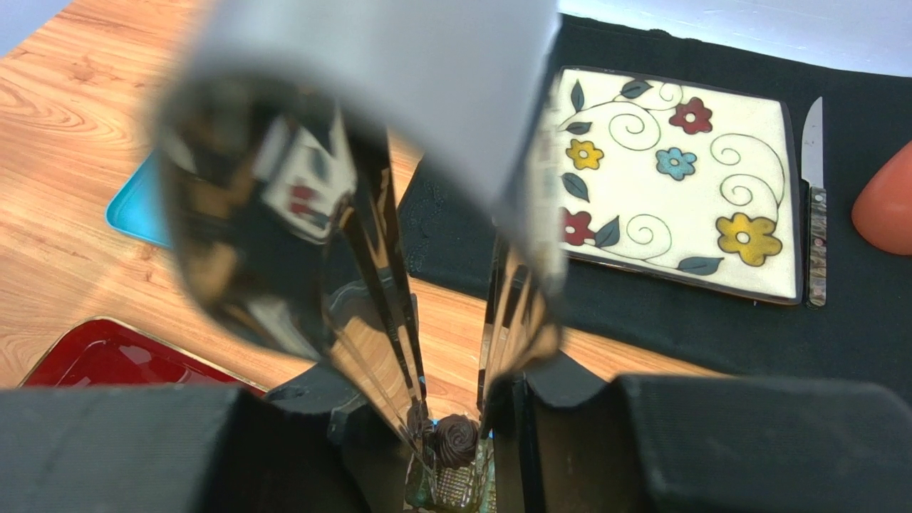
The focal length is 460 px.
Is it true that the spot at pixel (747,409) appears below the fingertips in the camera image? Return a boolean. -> true
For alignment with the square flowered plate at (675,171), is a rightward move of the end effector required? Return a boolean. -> true
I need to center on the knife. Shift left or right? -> right
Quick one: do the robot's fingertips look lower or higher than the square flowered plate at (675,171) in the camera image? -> lower
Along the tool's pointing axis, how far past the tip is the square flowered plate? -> 229mm
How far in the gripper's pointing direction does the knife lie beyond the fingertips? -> 195mm
